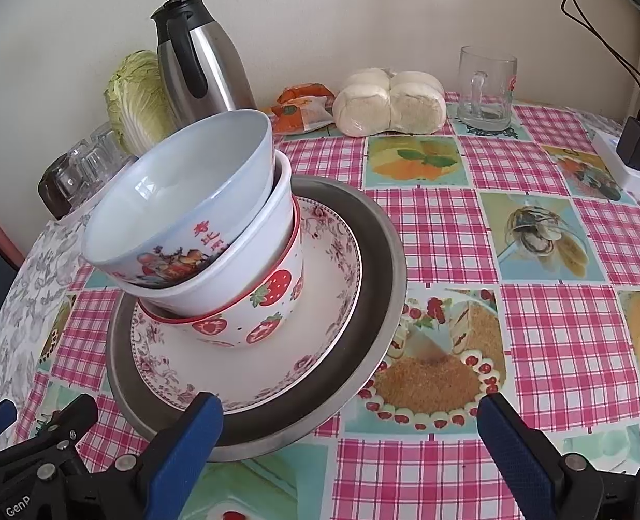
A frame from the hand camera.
Where along the depth axis is the wide metal plate near <380, 282>, counting from the camera? Roughly is fine. Answer in a sentence. The wide metal plate near <380, 282> sits 18 centimeters from the camera.
Estimate the distance that separates the pale blue-white bowl near <178, 194> and the white plate near <329, 313>. Roughly is fine. Answer in a sentence. The estimated distance from the white plate near <329, 313> to the pale blue-white bowl near <178, 194> is 12 centimeters.
Which of the strawberry bowl near <266, 308> and the white plate near <329, 313> is at the greater distance from the camera? Answer in a sentence. Seen from the camera, of the strawberry bowl near <266, 308> and the white plate near <329, 313> the further one is the white plate.
Estimate how far from the lens the plain white bowl near <246, 261> is. Roughly is fine. Answer in a sentence. The plain white bowl near <246, 261> is at a depth of 14 centimeters.
Check if the pale blue-white bowl near <178, 194> is closer to camera than the checked worktop near <453, 210>. Yes
Which of point <244, 482> and point <415, 84> is at the greater distance from the camera? Answer in a sentence. Between point <244, 482> and point <415, 84>, the more distant from the lens is point <415, 84>.
Tell me how far into the scene point <446, 202> sits, measured from the camera. Roughly is fine. Answer in a sentence. Point <446, 202> has a depth from the camera of 30 centimeters.
What distance is there between the plain white bowl near <246, 261> and the checked worktop near <453, 210>? Roughly is fine. Answer in a sentence. As the crow flies, the plain white bowl near <246, 261> to the checked worktop near <453, 210> is 23 centimeters.
